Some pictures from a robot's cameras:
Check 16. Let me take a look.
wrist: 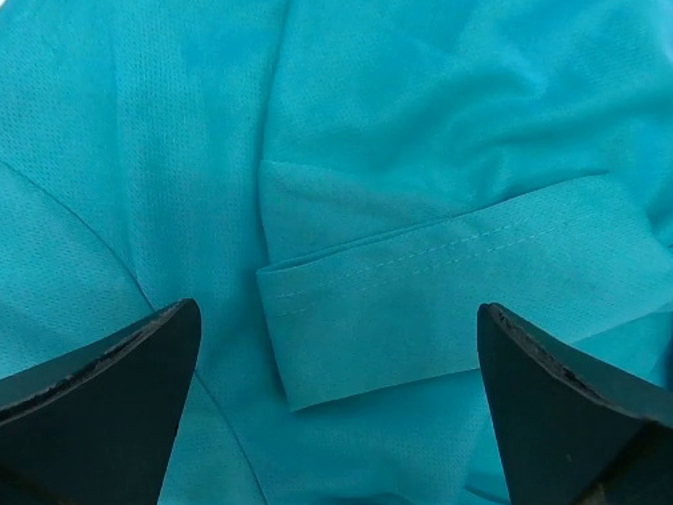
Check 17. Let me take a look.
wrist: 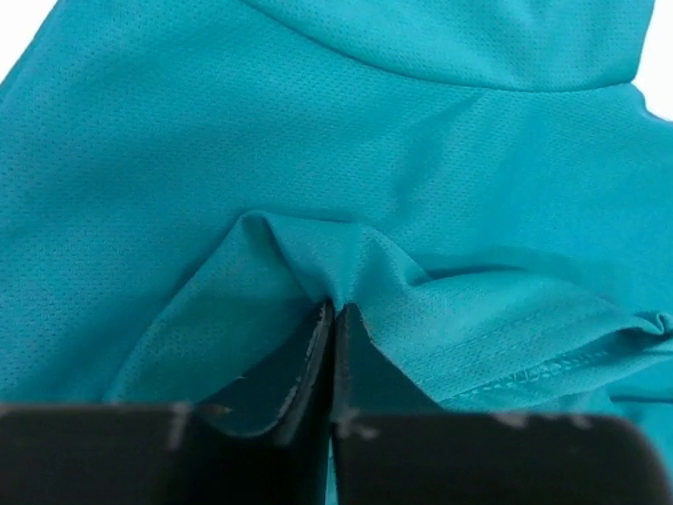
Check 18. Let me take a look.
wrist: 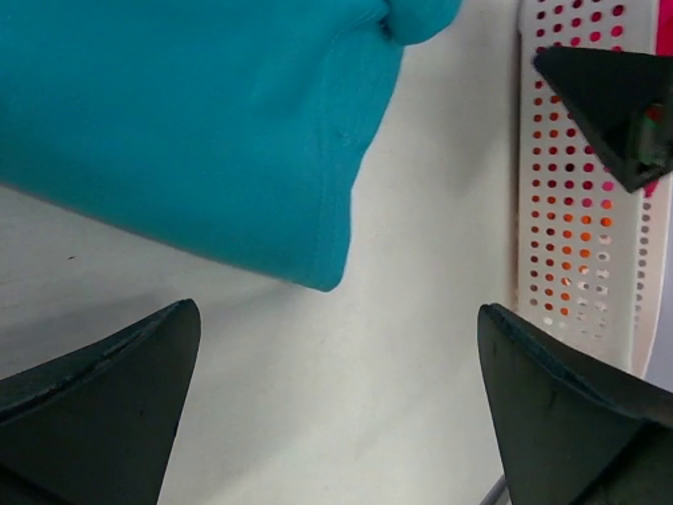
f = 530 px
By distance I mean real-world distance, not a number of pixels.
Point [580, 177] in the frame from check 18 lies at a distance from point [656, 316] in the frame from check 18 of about 26 centimetres.
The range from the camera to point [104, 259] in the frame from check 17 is 13 centimetres.
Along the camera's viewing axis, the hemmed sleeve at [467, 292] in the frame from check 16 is 19 centimetres out.
